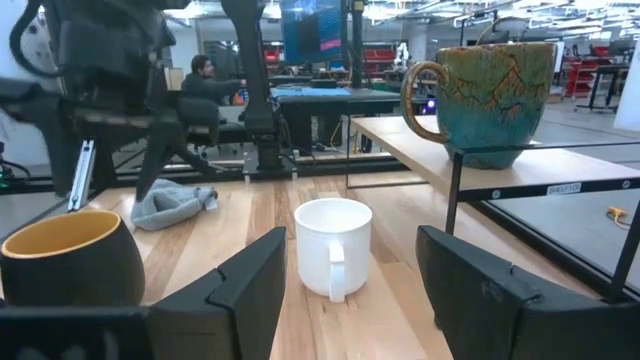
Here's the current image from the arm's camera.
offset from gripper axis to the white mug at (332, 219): right 3 mm / down 129 mm
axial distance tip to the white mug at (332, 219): 263 mm
